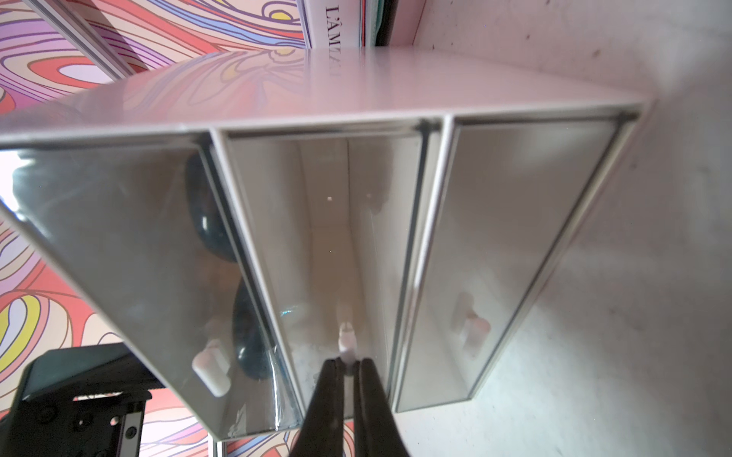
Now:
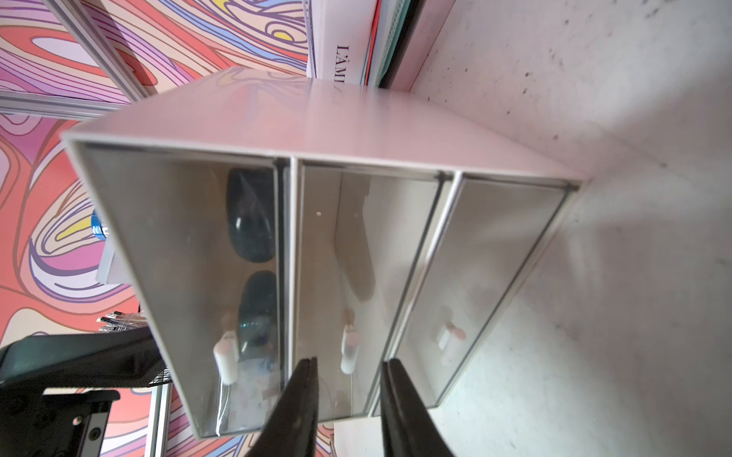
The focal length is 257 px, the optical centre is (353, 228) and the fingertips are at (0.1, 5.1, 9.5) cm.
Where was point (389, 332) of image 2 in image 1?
[395, 327]
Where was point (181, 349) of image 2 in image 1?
[166, 360]
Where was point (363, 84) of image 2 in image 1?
[360, 47]
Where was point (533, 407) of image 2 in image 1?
[583, 410]
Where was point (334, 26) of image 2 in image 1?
out of view
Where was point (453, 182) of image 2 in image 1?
[442, 132]
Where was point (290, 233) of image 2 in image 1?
[240, 223]
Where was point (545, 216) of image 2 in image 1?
[589, 162]
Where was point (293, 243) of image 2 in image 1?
[248, 234]
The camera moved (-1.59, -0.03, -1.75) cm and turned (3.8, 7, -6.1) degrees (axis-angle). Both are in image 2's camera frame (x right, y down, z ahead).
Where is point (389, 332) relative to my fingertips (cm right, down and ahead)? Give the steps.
In image 1: (395, 327)
Lens distortion: small
With the camera's turn undone = (395, 327) rotated by (-3.8, -7, 6.1) degrees = (352, 348)
Disparity in x = 352 - 389 = -37 px
Pixels from centre = 352 - 353 = -1 px
Depth = (focal length · move right - pixels from centre · move ahead) / disparity = (257 · (-1.59) - (-1) · (-1.75)) / (-37) = (-408.63 - 1.75) / (-37) = -410.38 / (-37) = 11.1 cm
Right of the camera ≈ 1.5 cm
Down from the camera ≈ 4.2 cm
From the fingertips = (right, down, depth) - fingertips = (1.5, 4.2, 11.1) - (0.1, 5.1, 9.5) = (1.4, -0.9, 1.6) cm
Would closing now pinch that exact spot? no
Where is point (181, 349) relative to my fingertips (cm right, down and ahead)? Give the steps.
In image 1: (166, 360)
Lens distortion: small
With the camera's turn undone = (166, 360) rotated by (-3.8, -7, 6.1) degrees = (88, 373)
Disparity in x = 88 - 181 = -93 px
Pixels from centre = 88 - 353 = -265 px
Depth = (focal length · move right - pixels from centre · move ahead) / disparity = (257 · (-1.59) - (-265) · (-1.75)) / (-93) = (-408.63 - 463.75) / (-93) = -872.38 / (-93) = 9.4 cm
Right of the camera ≈ -6.3 cm
Down from the camera ≈ 4.1 cm
From the fingertips = (right, down, depth) - fingertips = (-6.3, 4.1, 9.4) - (0.1, 5.1, 9.5) = (-6.4, -1.0, -0.1) cm
Would closing now pinch that exact spot? no
